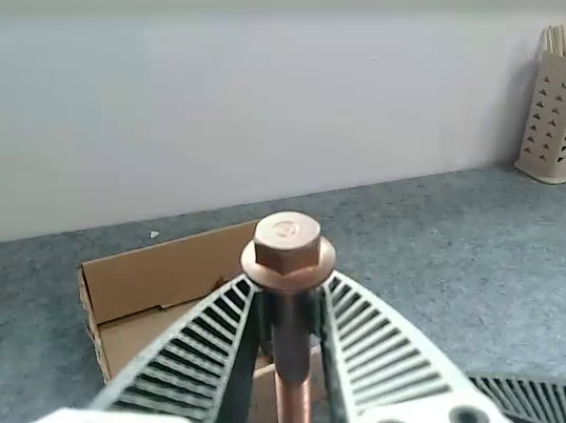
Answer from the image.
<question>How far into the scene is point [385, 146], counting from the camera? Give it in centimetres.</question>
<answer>58.4</answer>
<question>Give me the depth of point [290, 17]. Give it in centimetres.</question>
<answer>46.9</answer>
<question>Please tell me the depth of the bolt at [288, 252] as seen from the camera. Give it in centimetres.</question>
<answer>11.0</answer>
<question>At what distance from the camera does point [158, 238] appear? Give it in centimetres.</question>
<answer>48.4</answer>
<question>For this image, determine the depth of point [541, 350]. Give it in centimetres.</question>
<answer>36.3</answer>
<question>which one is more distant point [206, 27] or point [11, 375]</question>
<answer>point [206, 27]</answer>
